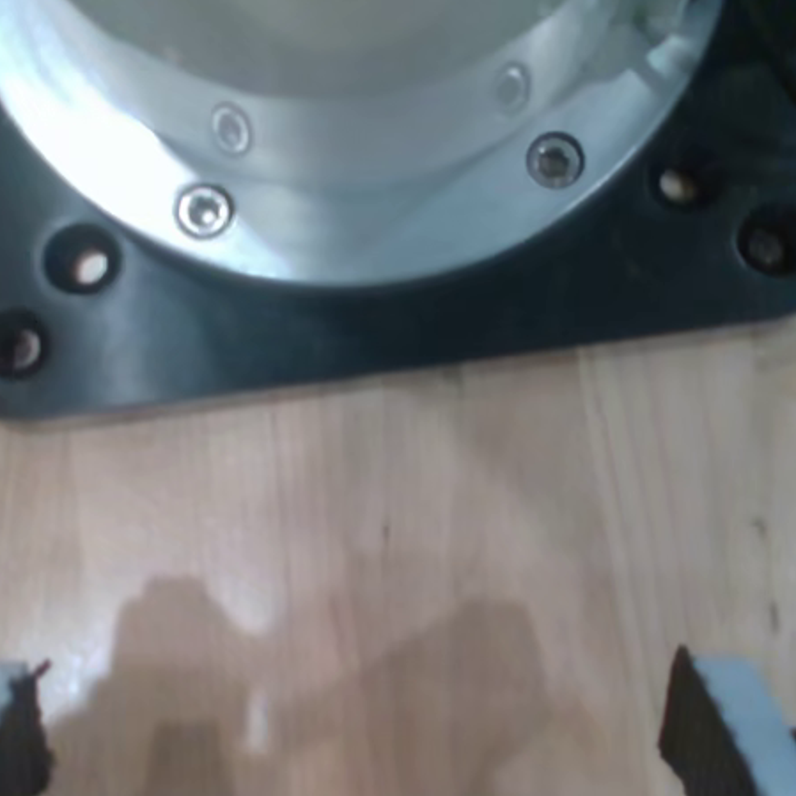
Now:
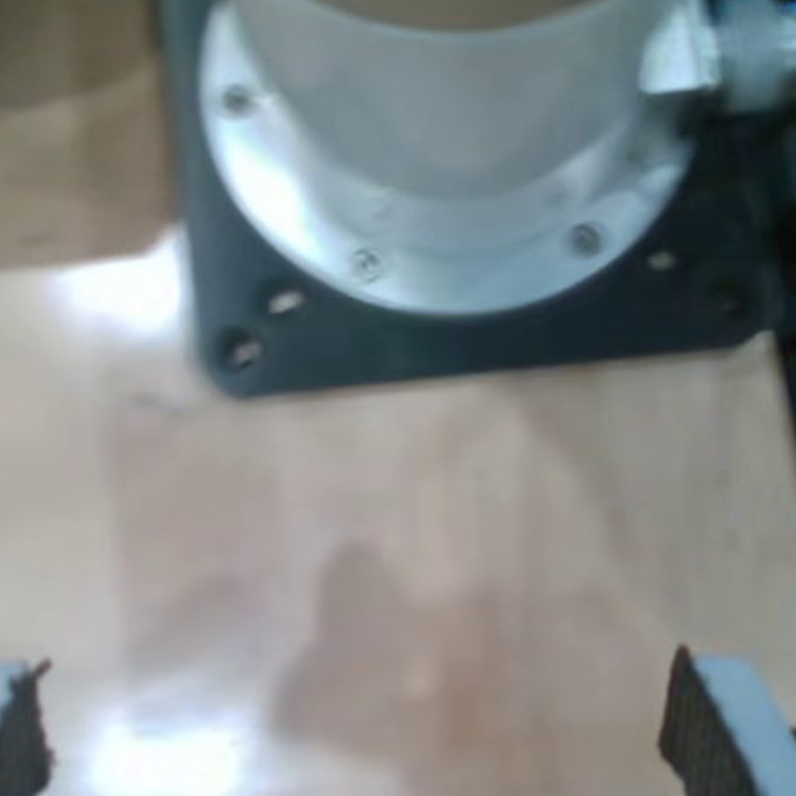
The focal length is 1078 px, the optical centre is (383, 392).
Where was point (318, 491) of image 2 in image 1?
[147, 565]
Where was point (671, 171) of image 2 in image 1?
[686, 41]
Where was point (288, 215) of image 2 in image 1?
[74, 132]
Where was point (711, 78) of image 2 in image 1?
out of view
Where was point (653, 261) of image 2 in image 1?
[657, 188]
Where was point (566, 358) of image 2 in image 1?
[526, 346]
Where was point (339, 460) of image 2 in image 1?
[179, 513]
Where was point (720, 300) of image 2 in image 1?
[761, 246]
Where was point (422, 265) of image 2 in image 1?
[293, 205]
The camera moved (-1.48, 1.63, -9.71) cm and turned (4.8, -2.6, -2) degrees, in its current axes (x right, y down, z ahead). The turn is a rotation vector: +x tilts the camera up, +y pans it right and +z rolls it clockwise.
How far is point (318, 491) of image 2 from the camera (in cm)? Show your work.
Match in image 1: (147, 565)
Lens distortion: small
Without the rotation = (147, 565) rotated by (-4.8, 2.6, 2) degrees = (187, 649)
Parallax in y = 649 - 491 = 158 px
Pixels from centre = 649 - 392 = 257 px
Depth = (focal length * move down - pixels from centre * move ahead) / parallax = (1078 * 1.63 - 257 * (-9.71)) / 158 = (1757.14 - (-2495.47)) / 158 = 4252.61 / 158 = 26.9 cm
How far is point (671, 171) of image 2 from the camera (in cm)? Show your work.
Match in image 1: (686, 41)
Lens distortion: small
Without the rotation = (686, 41) rotated by (-4.8, 2.6, 2) degrees = (742, 146)
Parallax in x = 742 - 671 = 71 px
Pixels from centre = 742 - 383 = 359 px
Depth = (focal length * move right - pixels from centre * move ahead) / parallax = (1078 * (-1.48) - 359 * (-9.71)) / 71 = (-1595.44 - (-3485.89)) / 71 = 1890.45 / 71 = 26.6 cm
